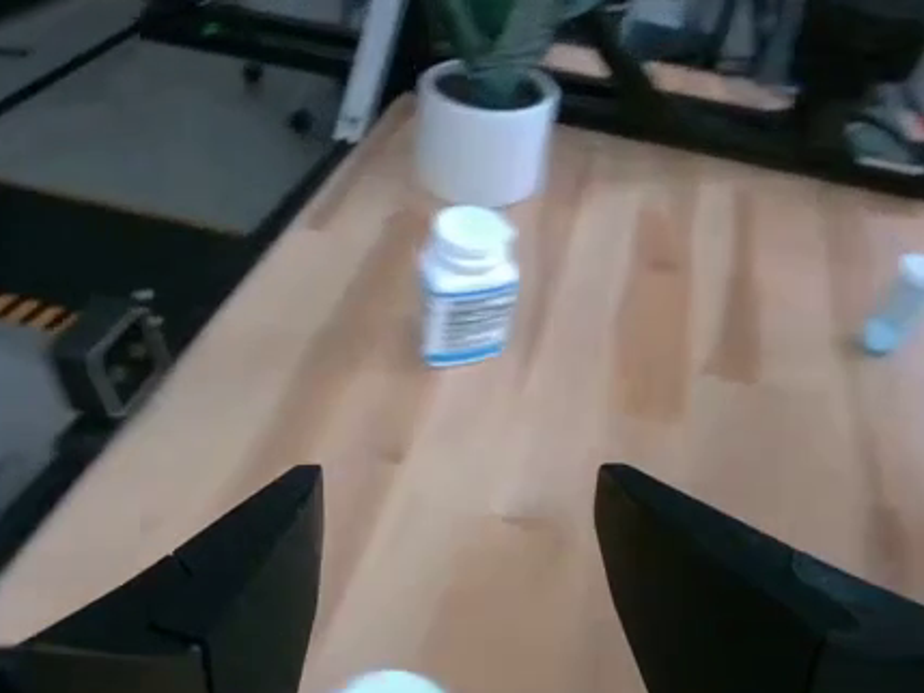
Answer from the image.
Operator: What distance lies between the white bottle near x=470, y=276 and the tips of the gripper? Report lengths in cm. Digits only.
Robot: 27.0
